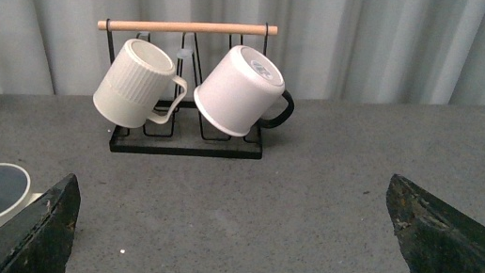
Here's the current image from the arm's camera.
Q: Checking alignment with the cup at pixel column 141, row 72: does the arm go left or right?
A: left
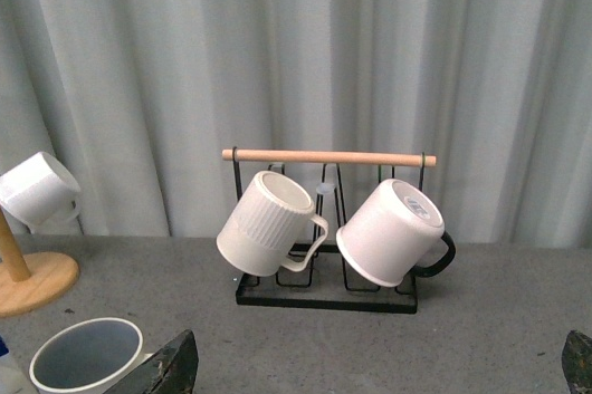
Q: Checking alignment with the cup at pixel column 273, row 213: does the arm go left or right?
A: left
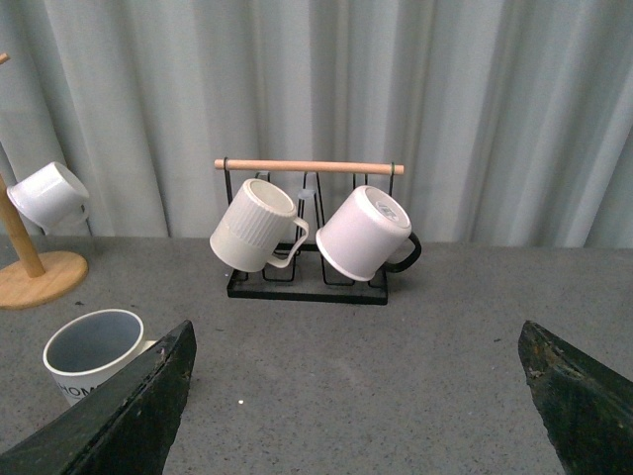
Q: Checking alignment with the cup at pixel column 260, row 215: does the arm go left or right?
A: left
